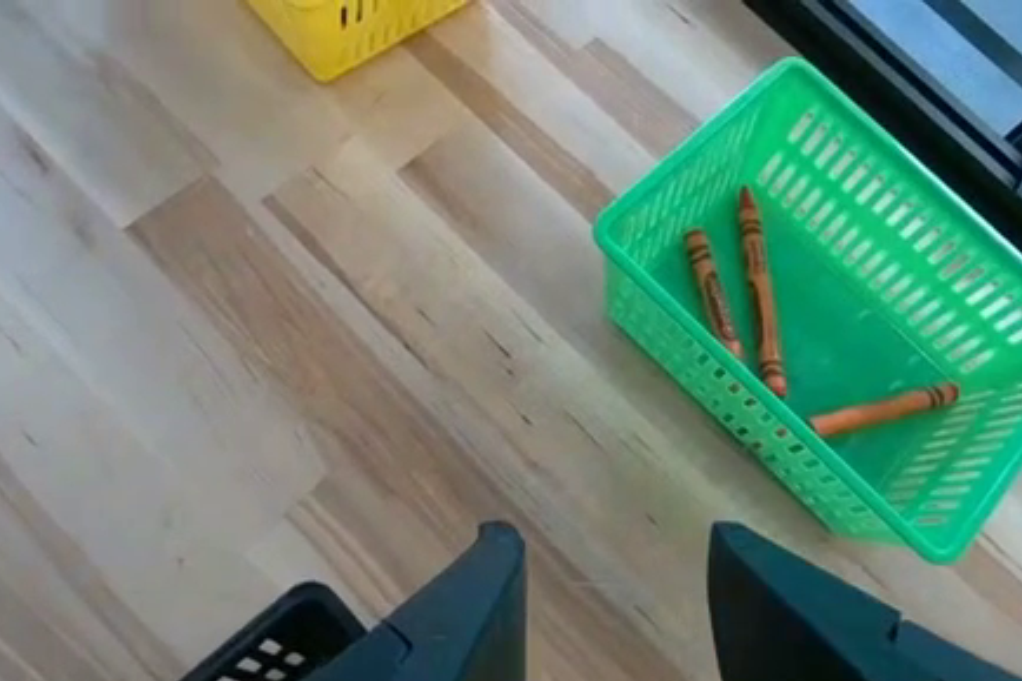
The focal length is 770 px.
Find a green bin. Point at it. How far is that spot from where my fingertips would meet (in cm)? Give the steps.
Where the fingertips would meet: pixel (630, 553), depth ~ 10.9 cm
Green bin: pixel (853, 300), depth ~ 31.3 cm
Ahead = object depth - fingertip depth = 31.3 - 10.9 = 20.4 cm
Right of the fingertips ~ 11.1 cm
Down from the fingertips ~ -6.9 cm
Straight-line distance = sqrt(ahead**2 + right**2 + down**2) = sqrt(20.4**2 + 11.1**2 + (-6.9)**2) = 24.2 cm
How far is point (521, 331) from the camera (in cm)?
28.9
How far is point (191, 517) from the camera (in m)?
0.250
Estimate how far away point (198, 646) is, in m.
0.240
